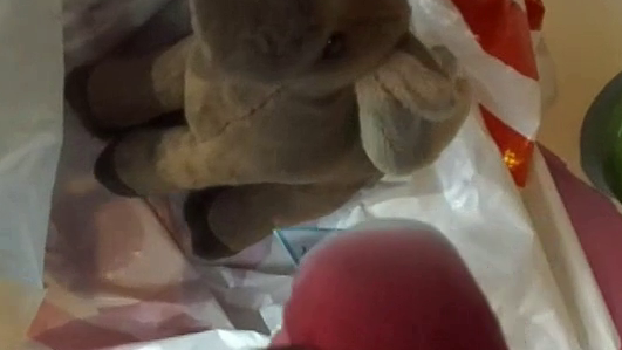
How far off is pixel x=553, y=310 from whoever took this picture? approximately 31.3 centimetres
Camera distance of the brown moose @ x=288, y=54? approximately 24.0 centimetres
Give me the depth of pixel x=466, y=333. approximately 13.6 centimetres
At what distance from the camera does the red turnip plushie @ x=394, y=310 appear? approximately 13.5 centimetres
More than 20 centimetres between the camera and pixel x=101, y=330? yes
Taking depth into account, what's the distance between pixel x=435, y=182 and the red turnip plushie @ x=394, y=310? approximately 18.8 centimetres
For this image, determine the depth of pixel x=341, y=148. approximately 28.2 centimetres
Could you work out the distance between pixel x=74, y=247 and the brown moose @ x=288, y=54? approximately 18.8 centimetres
